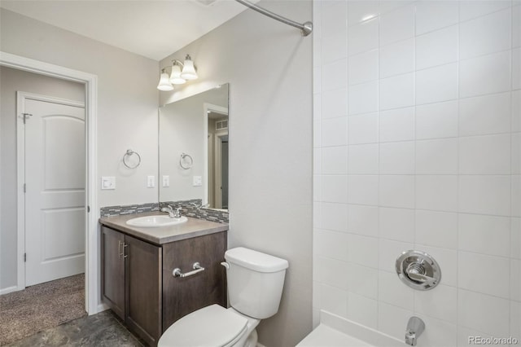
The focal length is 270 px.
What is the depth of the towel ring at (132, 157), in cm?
252.1
